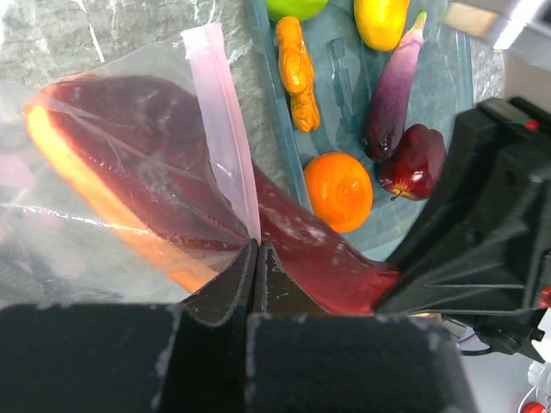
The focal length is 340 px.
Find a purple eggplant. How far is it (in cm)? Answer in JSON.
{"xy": [385, 125], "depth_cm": 37.1}
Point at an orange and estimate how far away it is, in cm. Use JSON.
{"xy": [339, 187], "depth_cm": 34.1}
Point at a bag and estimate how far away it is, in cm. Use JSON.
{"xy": [126, 182], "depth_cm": 15.8}
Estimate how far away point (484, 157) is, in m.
0.158
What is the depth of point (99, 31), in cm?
27.6
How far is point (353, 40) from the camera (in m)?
0.390
